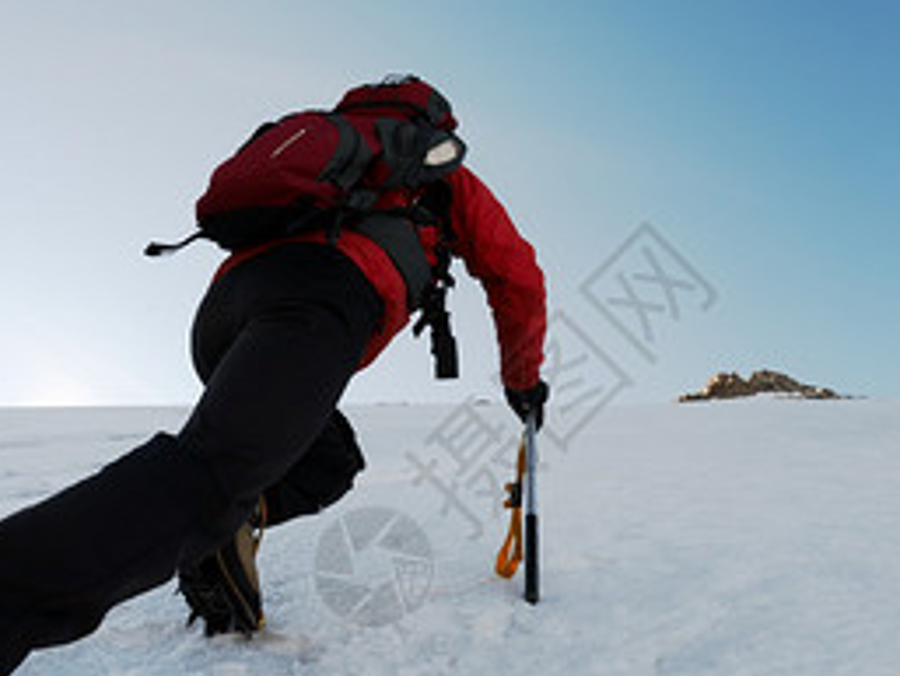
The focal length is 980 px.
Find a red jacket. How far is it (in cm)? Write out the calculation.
Location: (481, 264)
Endpoints: (236, 253), (544, 299)
Size in pixels = √((544 − 236)² + (299 − 253)²) = 311 px
Real size ≈ 51.7 cm
Distance = focal length × real size ÷ size in pixels = 980 × 51.7 ÷ 311 = 162.9 cm
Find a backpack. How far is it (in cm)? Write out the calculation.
Location: (341, 176)
Endpoints: (145, 250), (464, 152)
Size in pixels = √((464 − 145)² + (250 − 152)²) = 334 px
Real size ≈ 44.0 cm
Distance = focal length × real size ÷ size in pixels = 980 × 44.0 ÷ 334 = 129.1 cm
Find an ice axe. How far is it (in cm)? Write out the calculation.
Location: (523, 516)
Endpoints: (527, 600), (530, 415)
Size in pixels = √((530 − 527)² + (600 − 415)²) = 185 px
Real size ≈ 34.7 cm
Distance = focal length × real size ÷ size in pixels = 980 × 34.7 ÷ 185 = 183.8 cm
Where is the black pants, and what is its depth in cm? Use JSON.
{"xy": [169, 478], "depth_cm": 106.4}
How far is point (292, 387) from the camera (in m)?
1.149
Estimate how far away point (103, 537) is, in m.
1.009
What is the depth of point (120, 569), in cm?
101.8
